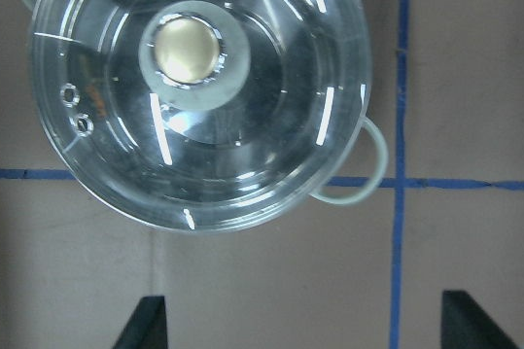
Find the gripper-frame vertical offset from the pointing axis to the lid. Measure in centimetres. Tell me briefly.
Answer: 10.4 centimetres up in the wrist view.
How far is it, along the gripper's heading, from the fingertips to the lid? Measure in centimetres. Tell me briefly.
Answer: About 11.1 centimetres.
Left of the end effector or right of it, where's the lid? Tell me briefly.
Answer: I'm going with left.
